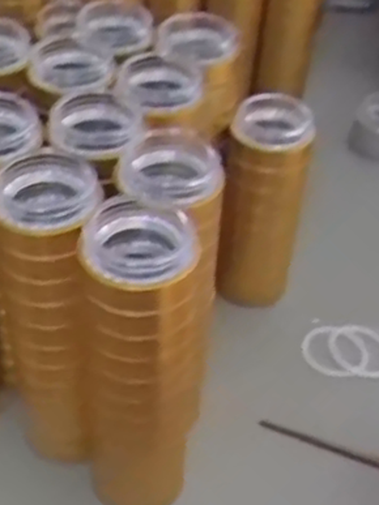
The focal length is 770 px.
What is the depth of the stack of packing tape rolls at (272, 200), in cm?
70.5
